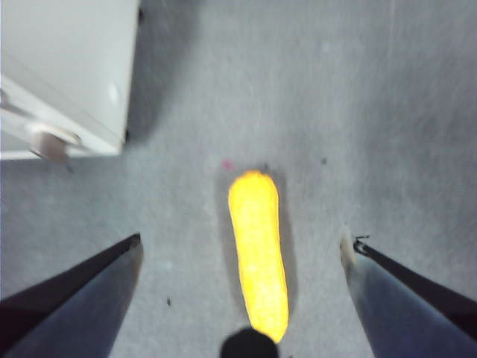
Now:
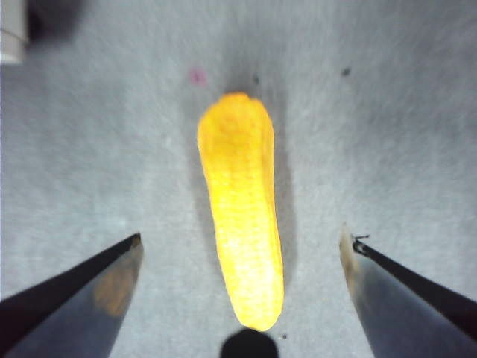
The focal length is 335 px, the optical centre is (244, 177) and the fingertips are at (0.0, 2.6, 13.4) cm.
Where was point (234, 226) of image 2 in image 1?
[252, 255]
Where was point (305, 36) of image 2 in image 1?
[296, 140]
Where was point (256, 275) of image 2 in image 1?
[268, 291]
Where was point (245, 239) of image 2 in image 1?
[260, 264]
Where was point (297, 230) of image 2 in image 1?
[297, 269]
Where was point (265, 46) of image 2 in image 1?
[271, 146]
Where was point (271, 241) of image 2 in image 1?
[278, 267]
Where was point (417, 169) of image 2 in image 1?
[377, 223]
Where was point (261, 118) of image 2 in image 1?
[270, 184]
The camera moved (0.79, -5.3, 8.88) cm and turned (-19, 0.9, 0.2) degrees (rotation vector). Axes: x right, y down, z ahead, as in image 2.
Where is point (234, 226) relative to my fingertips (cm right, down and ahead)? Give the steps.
Match in image 1: (252, 255)
Lens distortion: small
Corrected for the turn = (252, 255) rotated by (19, -0.9, -0.2) degrees = (247, 142)
Shift in y = 142 − 226 = -84 px
Pixels from centre = 142 − 177 = -35 px
Depth = (focal length × move down − pixels from centre × move ahead) / shift = (335 × (-5.3) − (-35) × 8.88) / (-84) = (-1775.5 − (-310.8)) / (-84) = -1464.7 / (-84) = 17.4 cm
Right of the camera = (x − centre x) × depth / focal length = (234 − 244) × 17.4 / 335 = -0.5 cm
Down from the camera = (y − centre y) × depth / focal length = (226 − 177) × 17.4 / 335 = 2.5 cm
Offset = (right, down, depth) − fingertips = (-0.5, 2.5, 17.4) − (0.0, 2.6, 13.4) = (-0.5, -0.1, 4.0) cm
Is that point where the fingertips would close? no
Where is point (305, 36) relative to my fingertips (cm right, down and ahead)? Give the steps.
Match in image 1: (296, 140)
Lens distortion: small, but the parallax is too slight for a reliable depth
Depth ≈ 20.0 cm
Right of the camera = (x − centre x) × depth / focal length = (305 − 244) × 20.0 / 335 = 3.6 cm
Down from the camera = (y − centre y) × depth / focal length = (36 − 177) × 20.0 / 335 = -8.4 cm
Offset = (right, down, depth) − fingertips = (3.6, -8.4, 20.0) − (0.0, 2.6, 13.4) = (3.6, -11.0, 6.6) cm
Is that point where the fingertips would close? no
